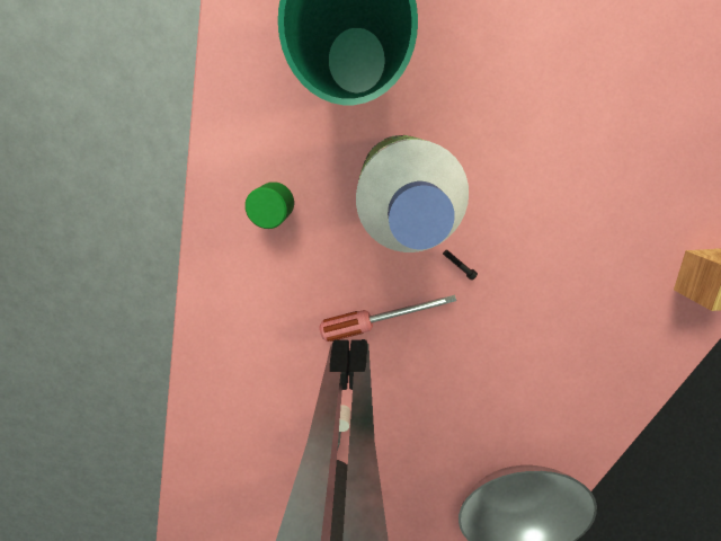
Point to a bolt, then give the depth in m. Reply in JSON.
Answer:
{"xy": [463, 267], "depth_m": 0.310}

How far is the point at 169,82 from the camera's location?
1.09 m

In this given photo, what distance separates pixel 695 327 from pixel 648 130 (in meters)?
0.20

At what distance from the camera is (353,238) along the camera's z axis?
1.020 feet

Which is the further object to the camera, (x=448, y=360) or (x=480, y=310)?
(x=448, y=360)

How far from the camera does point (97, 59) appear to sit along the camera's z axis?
3.529 ft

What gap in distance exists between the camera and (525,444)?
402mm

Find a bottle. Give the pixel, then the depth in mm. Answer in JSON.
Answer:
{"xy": [416, 201], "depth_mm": 154}

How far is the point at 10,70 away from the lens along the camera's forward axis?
1.10m

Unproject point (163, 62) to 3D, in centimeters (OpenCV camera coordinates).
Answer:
(-61.5, -65.0, 107.3)

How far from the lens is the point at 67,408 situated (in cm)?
166.4

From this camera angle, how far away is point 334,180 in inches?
11.48

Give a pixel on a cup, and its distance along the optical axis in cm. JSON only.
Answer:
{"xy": [347, 45], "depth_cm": 25.0}

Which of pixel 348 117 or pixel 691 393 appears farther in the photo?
pixel 691 393

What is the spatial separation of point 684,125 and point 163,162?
134.2 cm

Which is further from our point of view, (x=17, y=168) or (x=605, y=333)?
(x=17, y=168)

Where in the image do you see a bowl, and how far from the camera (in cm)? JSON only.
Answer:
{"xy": [527, 506], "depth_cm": 43.9}

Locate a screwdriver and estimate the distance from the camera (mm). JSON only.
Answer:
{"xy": [365, 320], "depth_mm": 321}

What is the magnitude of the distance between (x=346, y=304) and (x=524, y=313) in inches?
6.86

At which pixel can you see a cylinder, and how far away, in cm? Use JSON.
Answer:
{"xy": [269, 205], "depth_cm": 27.0}

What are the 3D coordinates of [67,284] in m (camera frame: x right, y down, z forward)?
(-1.194, 0.057, 1.395)

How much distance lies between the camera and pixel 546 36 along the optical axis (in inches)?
9.71
